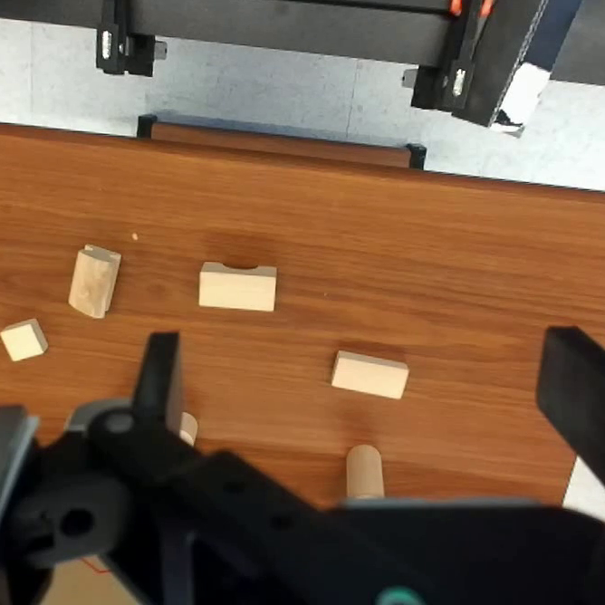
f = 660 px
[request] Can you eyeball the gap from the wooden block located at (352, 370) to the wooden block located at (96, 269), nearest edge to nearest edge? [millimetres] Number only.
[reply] 196
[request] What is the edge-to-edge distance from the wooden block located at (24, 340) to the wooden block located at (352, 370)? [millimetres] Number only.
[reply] 252
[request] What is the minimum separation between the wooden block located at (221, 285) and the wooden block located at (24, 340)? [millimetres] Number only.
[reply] 146
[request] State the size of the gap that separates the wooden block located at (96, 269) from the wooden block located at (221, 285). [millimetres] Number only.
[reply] 69
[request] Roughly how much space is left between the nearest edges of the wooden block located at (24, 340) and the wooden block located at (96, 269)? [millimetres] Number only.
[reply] 50
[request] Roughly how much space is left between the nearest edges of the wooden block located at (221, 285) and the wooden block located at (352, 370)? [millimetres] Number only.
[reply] 73
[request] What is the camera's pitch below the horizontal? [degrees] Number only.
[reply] 69
